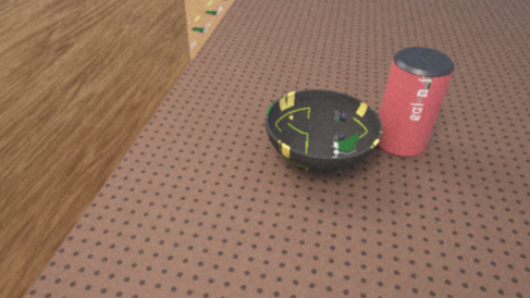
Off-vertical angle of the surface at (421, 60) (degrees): 90
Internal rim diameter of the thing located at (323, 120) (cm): 13.1
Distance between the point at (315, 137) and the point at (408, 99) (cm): 12.5
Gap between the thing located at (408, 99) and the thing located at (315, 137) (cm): 1.1
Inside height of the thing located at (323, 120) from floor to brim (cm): 4.6
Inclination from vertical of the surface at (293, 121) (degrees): 40
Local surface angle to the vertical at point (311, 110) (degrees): 33
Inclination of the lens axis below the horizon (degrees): 40
